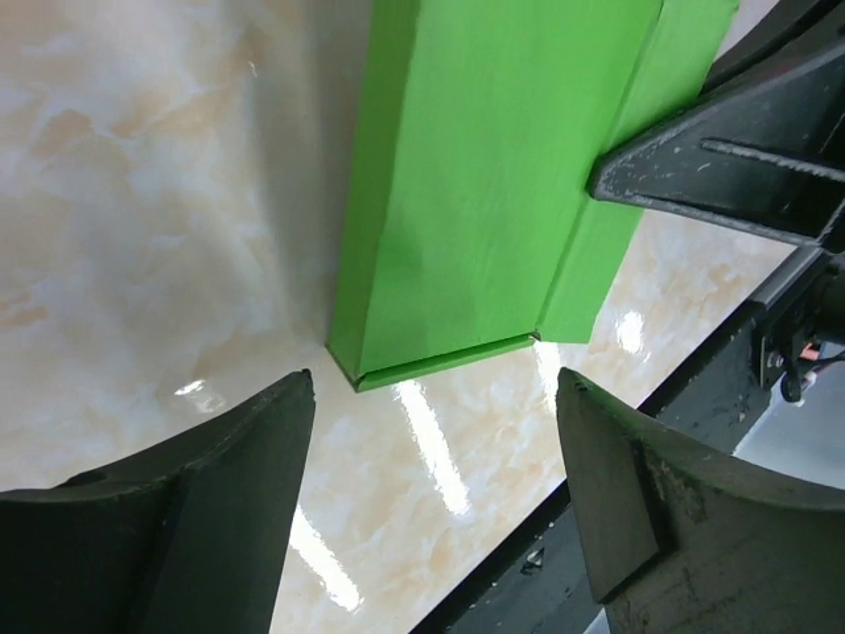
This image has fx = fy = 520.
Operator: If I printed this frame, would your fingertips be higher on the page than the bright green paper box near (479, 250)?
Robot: no
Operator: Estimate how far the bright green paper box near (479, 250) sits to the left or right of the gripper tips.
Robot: right 1.4 cm
